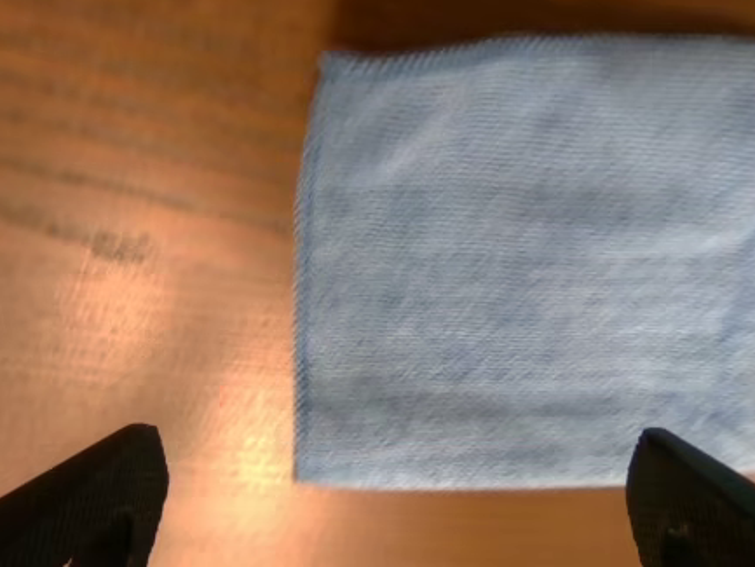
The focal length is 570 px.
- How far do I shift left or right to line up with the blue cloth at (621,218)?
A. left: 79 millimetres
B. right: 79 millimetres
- B
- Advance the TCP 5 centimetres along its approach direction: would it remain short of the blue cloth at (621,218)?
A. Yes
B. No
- A
